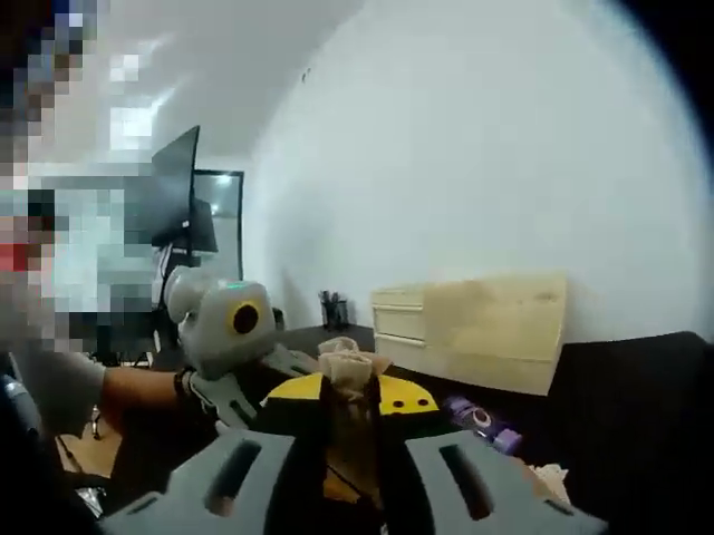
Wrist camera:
Operator: Compute the depth of the surface at (409, 172) in camera coordinates. Measure in centimeters.
Robot: Roughly 63.6 centimetres.
Operator: Compute the depth of the surface at (355, 422) in camera coordinates. Measure in centimeters.
Robot: Roughly 9.1 centimetres.
Operator: Compute the depth of the pen holder at (333, 309) in camera coordinates. Measure in centimeters.
Robot: Roughly 83.5 centimetres.
Operator: Compute the depth of the surface at (498, 437) in camera coordinates. Measure in centimeters.
Robot: Roughly 13.3 centimetres.
Operator: Compute the depth of the surface at (374, 389) in camera coordinates. Measure in centimeters.
Robot: Roughly 9.4 centimetres.
